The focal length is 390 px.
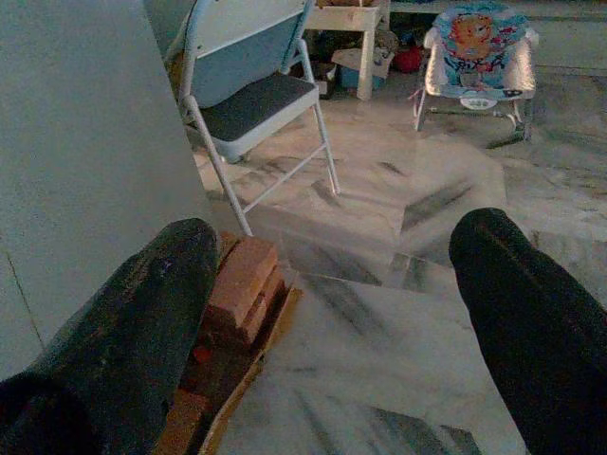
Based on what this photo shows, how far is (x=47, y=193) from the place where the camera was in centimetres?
40.3

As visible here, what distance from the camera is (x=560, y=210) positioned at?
118.8 centimetres

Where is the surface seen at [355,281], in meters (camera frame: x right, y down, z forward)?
(0.139, 0.153, 1.035)

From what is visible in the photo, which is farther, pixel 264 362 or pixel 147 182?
pixel 264 362

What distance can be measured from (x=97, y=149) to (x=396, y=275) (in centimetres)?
79.7

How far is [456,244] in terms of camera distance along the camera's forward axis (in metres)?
0.104

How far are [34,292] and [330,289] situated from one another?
72.1 cm

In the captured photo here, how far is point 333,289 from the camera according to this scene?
1.019 meters

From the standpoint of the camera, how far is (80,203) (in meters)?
0.447

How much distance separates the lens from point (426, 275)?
1.035 m

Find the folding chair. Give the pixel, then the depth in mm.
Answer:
(251,104), 970 mm

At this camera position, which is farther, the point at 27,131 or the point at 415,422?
the point at 415,422

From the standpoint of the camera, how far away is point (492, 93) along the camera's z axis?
136.2 cm

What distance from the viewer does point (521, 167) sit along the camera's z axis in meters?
1.355

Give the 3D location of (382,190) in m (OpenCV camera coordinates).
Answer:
(0.268, -0.116, 1.304)

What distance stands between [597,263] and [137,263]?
1267 millimetres

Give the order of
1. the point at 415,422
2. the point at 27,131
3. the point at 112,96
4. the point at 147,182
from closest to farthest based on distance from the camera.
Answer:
the point at 27,131, the point at 112,96, the point at 147,182, the point at 415,422

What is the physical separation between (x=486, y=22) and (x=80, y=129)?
1.748 metres
